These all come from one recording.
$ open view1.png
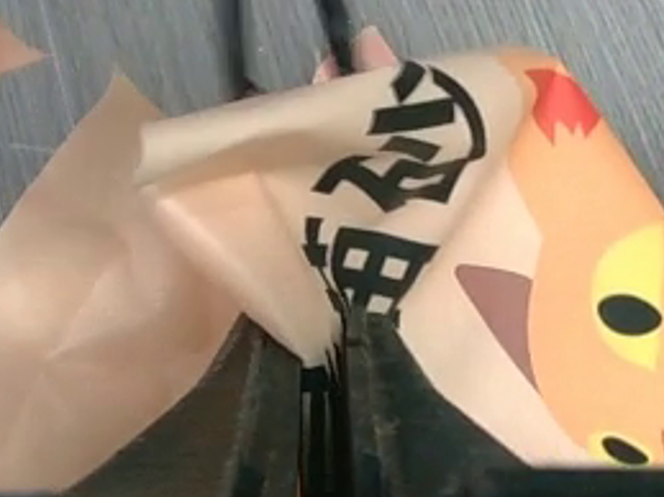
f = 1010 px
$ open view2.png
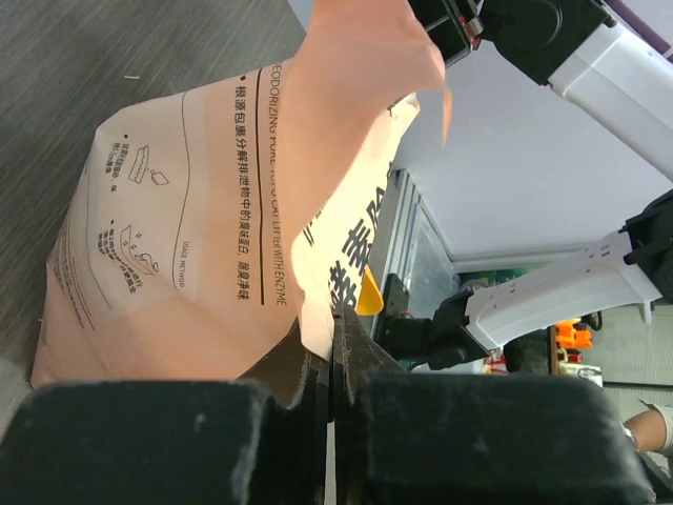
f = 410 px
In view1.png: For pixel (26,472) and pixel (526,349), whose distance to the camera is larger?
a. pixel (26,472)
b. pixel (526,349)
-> b
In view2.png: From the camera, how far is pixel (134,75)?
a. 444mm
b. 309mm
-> b
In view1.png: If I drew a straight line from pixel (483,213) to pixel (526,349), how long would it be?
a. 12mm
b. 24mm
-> b
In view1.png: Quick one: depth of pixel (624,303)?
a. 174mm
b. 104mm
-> a
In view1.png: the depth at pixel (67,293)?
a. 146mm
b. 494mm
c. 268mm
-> a
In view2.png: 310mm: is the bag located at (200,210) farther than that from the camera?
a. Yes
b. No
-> b
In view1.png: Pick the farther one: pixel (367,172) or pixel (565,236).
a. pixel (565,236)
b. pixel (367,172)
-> a
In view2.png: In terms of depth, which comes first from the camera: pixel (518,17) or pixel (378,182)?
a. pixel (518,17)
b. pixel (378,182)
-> b
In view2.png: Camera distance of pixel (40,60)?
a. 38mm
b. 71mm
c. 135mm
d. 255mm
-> d
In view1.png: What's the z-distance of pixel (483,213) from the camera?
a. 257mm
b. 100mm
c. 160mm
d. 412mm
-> c
